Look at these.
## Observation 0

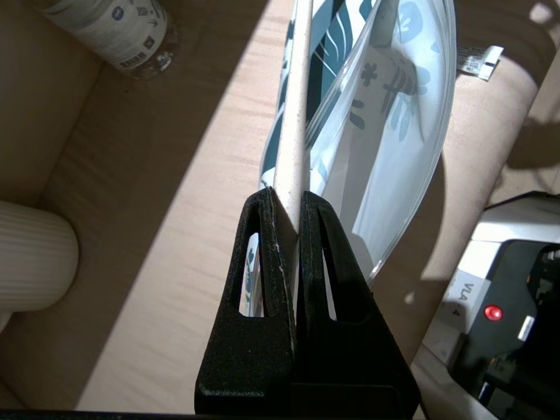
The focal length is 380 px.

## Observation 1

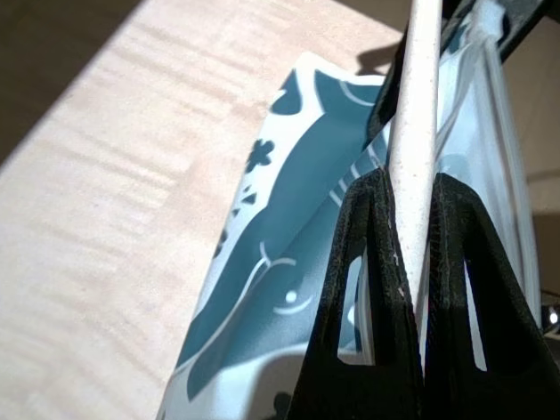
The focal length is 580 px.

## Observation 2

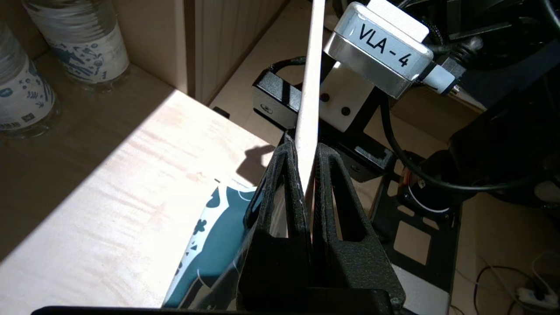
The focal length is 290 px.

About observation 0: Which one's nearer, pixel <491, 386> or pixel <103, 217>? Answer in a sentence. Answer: When pixel <491, 386> and pixel <103, 217> are compared by distance to the camera, the closer is pixel <103, 217>.
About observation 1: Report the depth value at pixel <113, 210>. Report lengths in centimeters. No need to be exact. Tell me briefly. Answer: Pixel <113, 210> appears at a camera distance of 29 cm.
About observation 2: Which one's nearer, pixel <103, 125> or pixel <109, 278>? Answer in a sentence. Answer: Of pixel <103, 125> and pixel <109, 278>, the one in front from the camera's view is pixel <109, 278>.
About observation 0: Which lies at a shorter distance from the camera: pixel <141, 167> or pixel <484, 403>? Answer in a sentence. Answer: Comparing pixel <141, 167> with pixel <484, 403>, the nearer to the camera is pixel <141, 167>.
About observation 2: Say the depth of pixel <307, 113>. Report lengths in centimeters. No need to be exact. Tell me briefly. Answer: Along the camera's viewing axis, pixel <307, 113> is 13 cm out.
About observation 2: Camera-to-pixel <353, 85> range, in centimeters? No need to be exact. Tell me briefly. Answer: In camera coordinates, pixel <353, 85> has a depth of 18 cm.
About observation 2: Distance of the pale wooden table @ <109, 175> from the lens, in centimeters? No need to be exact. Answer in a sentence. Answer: From the look of it, the pale wooden table @ <109, 175> is 30 cm from the camera.
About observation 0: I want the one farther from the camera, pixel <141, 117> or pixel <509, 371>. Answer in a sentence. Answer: Given pixel <141, 117> and pixel <509, 371>, the farther one from the lens is pixel <509, 371>.
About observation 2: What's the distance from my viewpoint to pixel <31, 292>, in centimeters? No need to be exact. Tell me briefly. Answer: Pixel <31, 292> lies at roughly 24 cm from the camera.
